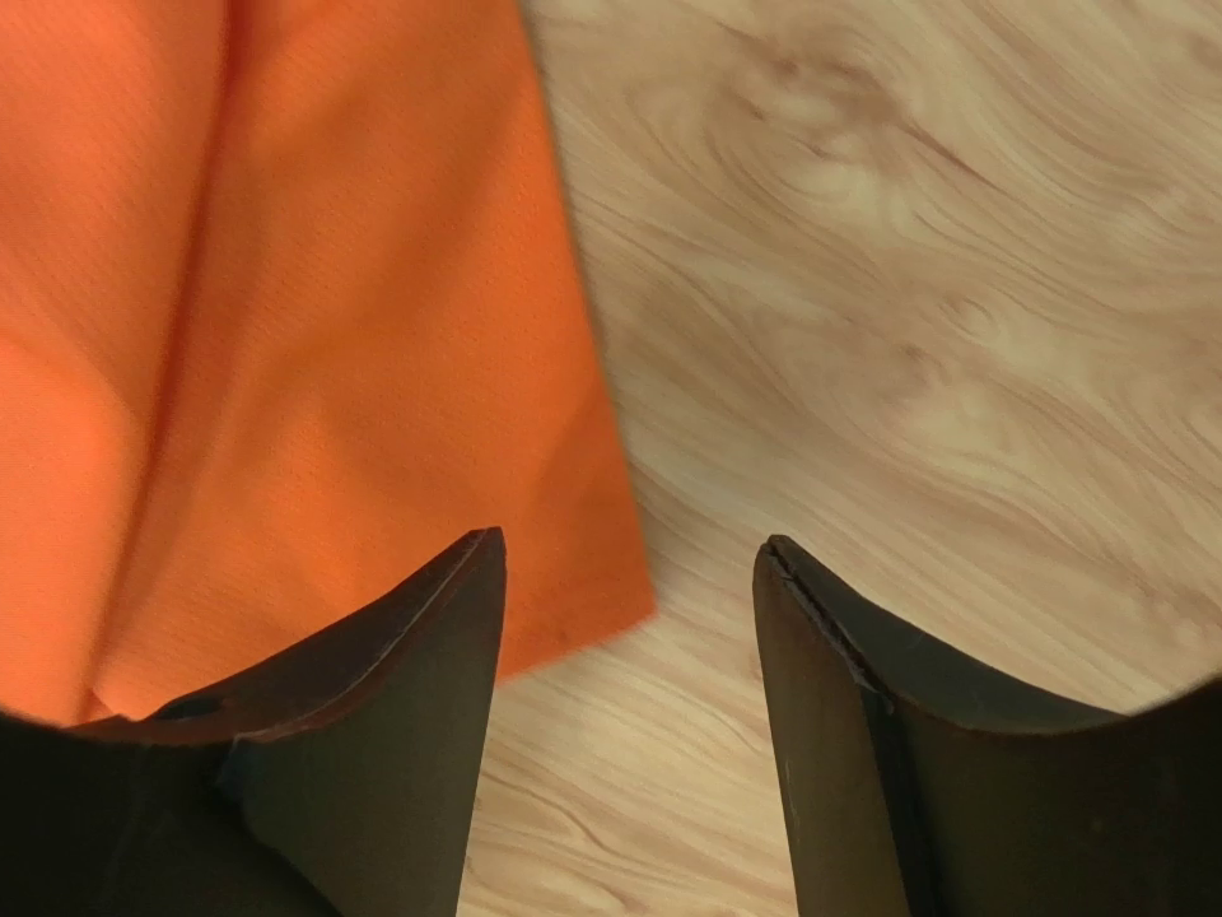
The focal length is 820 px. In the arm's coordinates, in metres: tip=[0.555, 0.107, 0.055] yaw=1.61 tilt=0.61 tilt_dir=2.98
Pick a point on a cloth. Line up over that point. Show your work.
Cloth: at (213, 371)
Going straight down, the gripper lands at: (609, 494)
Gap right in the image ≈ -0.079 m
Gap up in the image ≈ 0.030 m
Image right, in the arm's axes = (cos(yaw), sin(yaw)) = (cos(1.61), sin(1.61)) = (-0.039, 0.999)
Image up, in the arm's axes = (-sin(yaw), cos(yaw)) = (-0.999, -0.039)
Move = gap right × image right + gap up × image up = -0.079 × (-0.039, 0.999) + 0.030 × (-0.999, -0.039) = (-0.027, -0.080) m
New position = tip + move = (0.555, 0.107) + (-0.027, -0.080) = (0.528, 0.027) m
Length of the move = √((-0.027)² + (-0.080)²) = 0.084 m
Lined up already (within 0.02 m)? 0.084 ≥ 0.02, so no
